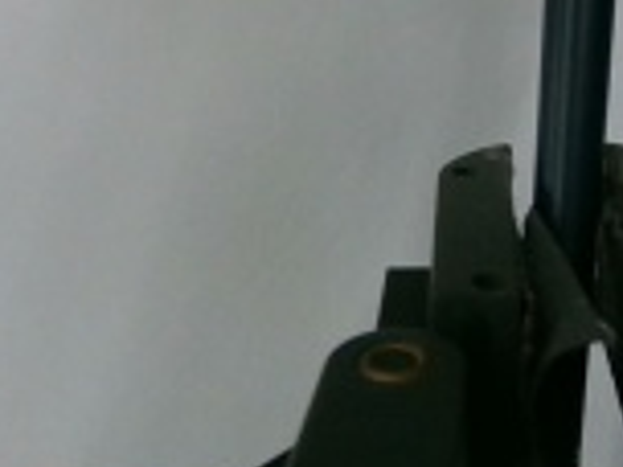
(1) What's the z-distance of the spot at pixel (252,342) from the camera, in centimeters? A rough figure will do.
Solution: 17 centimeters.
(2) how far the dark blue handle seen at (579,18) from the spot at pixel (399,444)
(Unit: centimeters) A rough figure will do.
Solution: 5 centimeters.
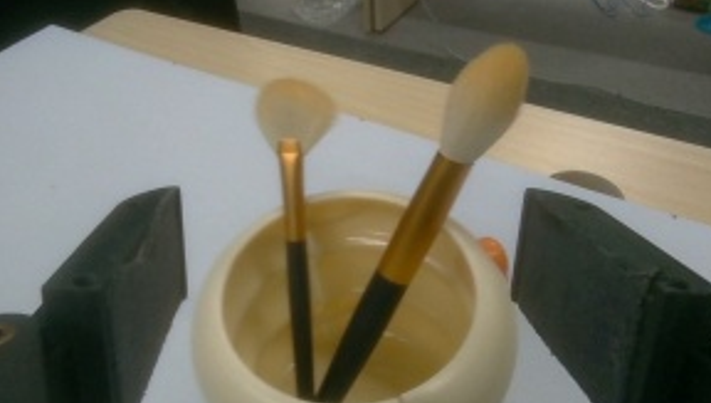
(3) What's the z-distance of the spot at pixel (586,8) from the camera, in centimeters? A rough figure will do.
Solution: 185 centimeters.
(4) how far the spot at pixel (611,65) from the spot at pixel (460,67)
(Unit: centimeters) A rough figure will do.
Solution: 42 centimeters.
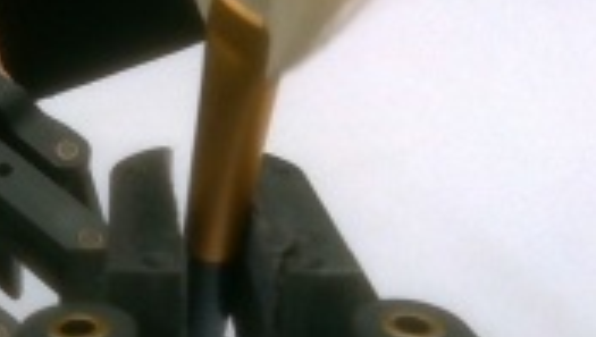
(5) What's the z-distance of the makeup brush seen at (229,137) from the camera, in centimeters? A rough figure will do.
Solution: 9 centimeters.
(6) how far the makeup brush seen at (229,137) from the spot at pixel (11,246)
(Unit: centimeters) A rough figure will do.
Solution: 8 centimeters.
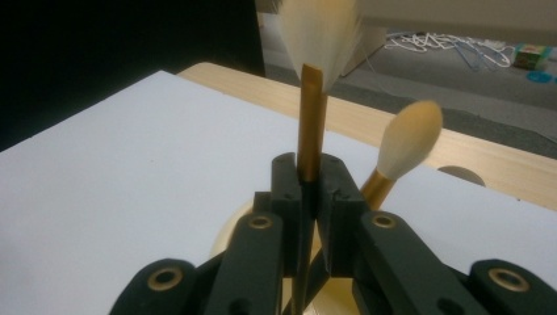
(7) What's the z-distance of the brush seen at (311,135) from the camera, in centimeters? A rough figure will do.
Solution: 9 centimeters.
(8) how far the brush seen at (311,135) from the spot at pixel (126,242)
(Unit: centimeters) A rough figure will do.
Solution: 26 centimeters.
